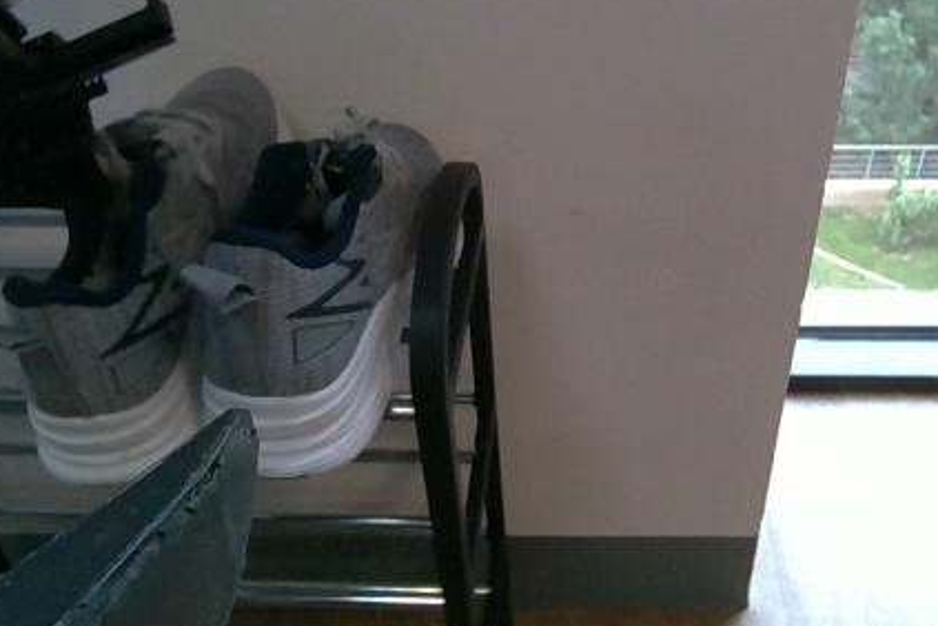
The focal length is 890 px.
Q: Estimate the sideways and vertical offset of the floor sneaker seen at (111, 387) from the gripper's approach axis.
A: Left by 20.2 cm, down by 17.8 cm.
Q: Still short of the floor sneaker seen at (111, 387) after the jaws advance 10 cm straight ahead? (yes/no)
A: Yes.
